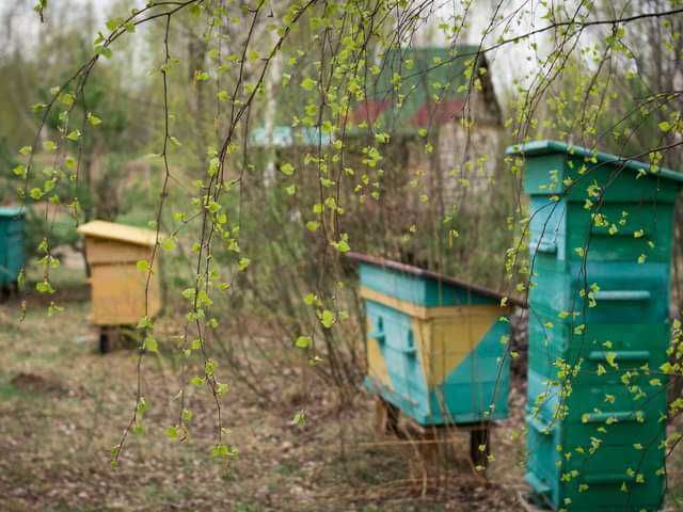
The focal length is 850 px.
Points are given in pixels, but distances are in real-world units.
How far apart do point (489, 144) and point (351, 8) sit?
607cm

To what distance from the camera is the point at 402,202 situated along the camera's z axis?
723cm

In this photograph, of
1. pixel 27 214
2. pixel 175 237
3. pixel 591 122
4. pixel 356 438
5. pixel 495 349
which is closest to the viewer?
pixel 175 237

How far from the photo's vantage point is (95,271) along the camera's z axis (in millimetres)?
9708

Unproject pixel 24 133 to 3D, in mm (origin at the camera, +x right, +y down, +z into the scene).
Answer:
(-11162, -4297, 29970)

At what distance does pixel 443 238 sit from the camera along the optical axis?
23.3 feet

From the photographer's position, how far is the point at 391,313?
5.86 m

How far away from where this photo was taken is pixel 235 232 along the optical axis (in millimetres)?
2621

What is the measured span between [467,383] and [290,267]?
269 centimetres

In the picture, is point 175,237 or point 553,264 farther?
point 553,264

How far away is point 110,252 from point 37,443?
3.39m

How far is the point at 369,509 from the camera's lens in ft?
18.0

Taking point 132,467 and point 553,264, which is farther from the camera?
point 132,467

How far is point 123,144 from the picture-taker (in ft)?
50.0

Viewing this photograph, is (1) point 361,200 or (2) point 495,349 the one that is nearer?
(1) point 361,200

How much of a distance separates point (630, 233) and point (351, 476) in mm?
2772

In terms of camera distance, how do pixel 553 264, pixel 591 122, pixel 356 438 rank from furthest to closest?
pixel 356 438 → pixel 553 264 → pixel 591 122

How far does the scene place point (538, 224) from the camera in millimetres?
4777

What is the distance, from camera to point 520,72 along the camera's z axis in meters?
7.87

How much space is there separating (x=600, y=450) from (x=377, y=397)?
2.45 m

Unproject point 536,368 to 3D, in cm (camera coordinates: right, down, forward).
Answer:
(113, 65, 488)

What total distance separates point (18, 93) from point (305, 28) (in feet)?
106

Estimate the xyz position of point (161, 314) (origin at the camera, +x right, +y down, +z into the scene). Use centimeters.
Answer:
(-215, 70, 1016)
